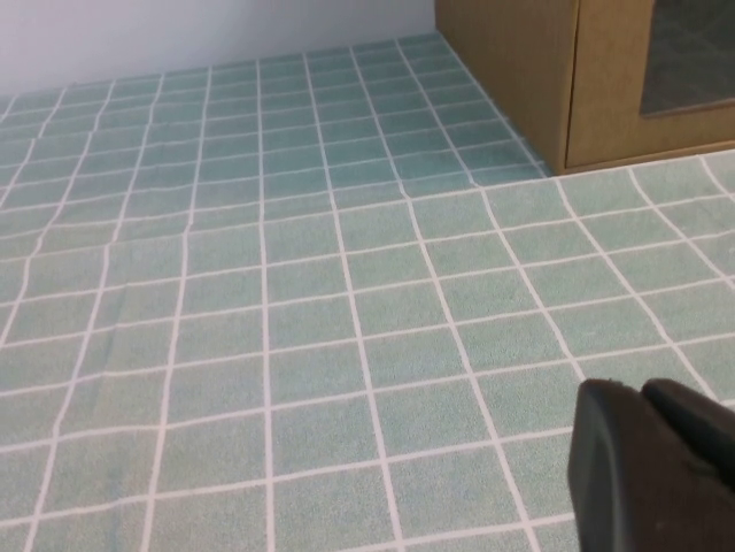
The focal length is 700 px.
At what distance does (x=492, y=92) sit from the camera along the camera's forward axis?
574 mm

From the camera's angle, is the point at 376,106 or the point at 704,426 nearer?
the point at 704,426

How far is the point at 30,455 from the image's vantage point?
305 mm

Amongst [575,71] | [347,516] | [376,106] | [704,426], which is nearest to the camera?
[704,426]

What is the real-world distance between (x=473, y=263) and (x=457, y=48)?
342 mm

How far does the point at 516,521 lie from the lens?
25.9 centimetres

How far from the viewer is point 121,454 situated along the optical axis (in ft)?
0.988

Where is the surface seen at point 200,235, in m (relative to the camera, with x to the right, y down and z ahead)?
(-0.107, -0.030, 0.443)

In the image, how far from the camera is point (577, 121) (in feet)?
1.432

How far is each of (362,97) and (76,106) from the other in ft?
0.868

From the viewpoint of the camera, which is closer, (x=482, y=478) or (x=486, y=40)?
(x=482, y=478)

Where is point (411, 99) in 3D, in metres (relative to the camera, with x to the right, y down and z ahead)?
(0.036, -0.155, 0.593)

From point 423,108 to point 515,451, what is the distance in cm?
35.9

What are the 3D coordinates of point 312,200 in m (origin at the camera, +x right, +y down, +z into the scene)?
(-0.038, -0.055, 0.467)

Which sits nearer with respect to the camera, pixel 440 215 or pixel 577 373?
pixel 577 373

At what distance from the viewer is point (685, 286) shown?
36.0 centimetres

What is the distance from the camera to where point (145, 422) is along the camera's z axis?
1.033 feet

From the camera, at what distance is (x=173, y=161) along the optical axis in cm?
53.4

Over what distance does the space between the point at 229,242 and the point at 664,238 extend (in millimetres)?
255

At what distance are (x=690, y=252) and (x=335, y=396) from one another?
0.695 feet

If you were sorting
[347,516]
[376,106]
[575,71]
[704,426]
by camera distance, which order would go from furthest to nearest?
[376,106] → [575,71] → [347,516] → [704,426]

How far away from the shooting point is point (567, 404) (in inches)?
11.92

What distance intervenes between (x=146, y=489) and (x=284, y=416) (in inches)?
2.48
